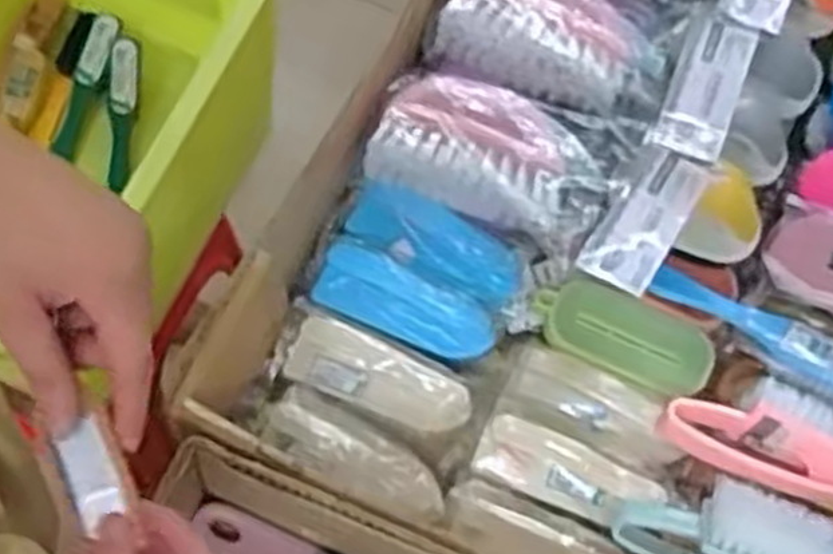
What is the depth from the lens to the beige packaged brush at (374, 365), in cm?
71.8
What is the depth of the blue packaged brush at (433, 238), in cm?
74.0
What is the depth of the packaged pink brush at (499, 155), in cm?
71.4
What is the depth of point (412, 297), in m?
0.714
